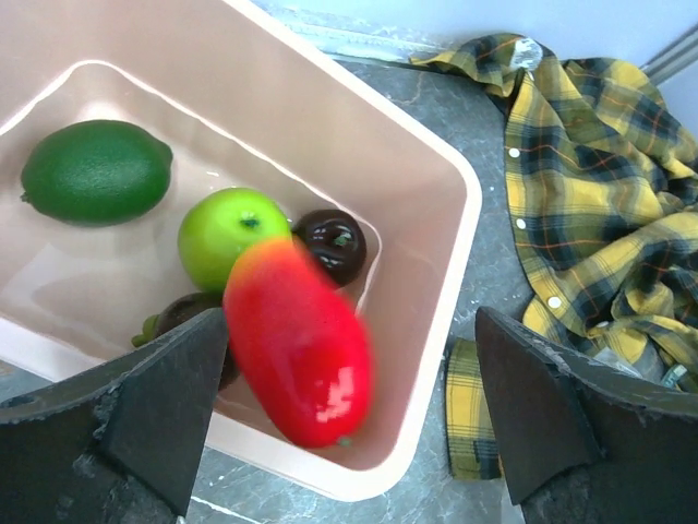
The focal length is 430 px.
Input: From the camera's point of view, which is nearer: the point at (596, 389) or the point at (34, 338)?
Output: the point at (596, 389)
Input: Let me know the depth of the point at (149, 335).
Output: 266 millimetres
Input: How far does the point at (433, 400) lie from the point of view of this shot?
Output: 382 millimetres
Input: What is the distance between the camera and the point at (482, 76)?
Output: 494 millimetres
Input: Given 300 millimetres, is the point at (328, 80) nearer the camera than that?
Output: yes
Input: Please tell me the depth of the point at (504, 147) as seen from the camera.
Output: 542 millimetres
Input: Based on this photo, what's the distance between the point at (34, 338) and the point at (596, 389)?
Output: 176 millimetres
